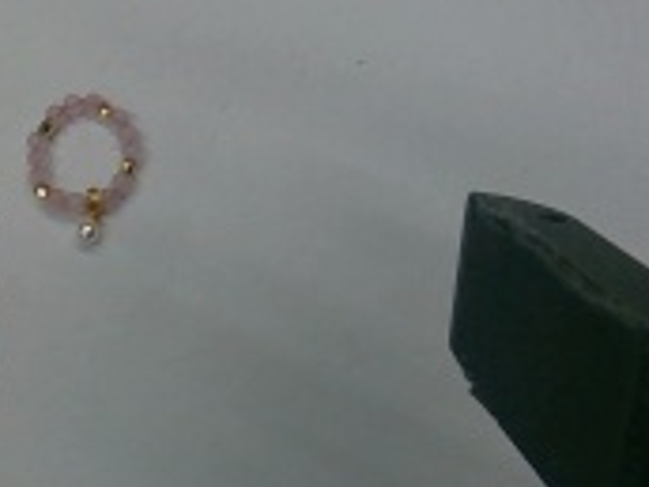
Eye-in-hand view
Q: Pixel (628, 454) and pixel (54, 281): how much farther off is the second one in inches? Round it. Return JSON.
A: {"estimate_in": 3}
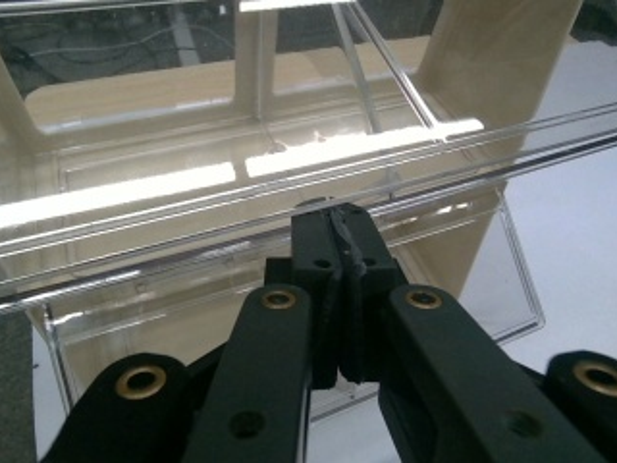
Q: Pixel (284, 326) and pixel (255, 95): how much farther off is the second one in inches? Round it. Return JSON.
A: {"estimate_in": 7}
